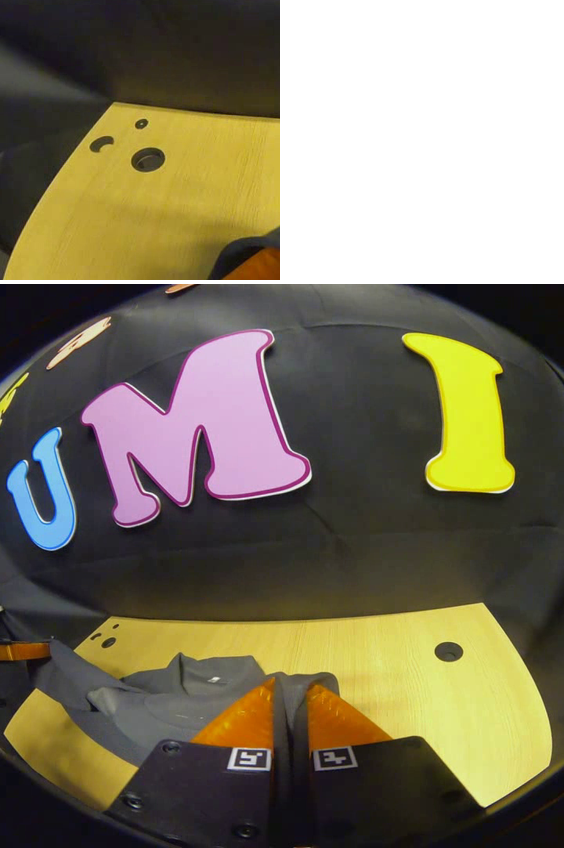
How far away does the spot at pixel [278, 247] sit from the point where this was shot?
approx. 4.8 inches

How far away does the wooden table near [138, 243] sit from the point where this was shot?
approx. 15.1 inches

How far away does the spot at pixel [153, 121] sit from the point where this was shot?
approx. 21.3 inches

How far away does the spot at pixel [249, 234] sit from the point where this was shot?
approx. 13.4 inches

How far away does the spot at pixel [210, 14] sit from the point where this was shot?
approx. 12.4 inches

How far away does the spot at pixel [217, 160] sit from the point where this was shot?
approx. 17.3 inches

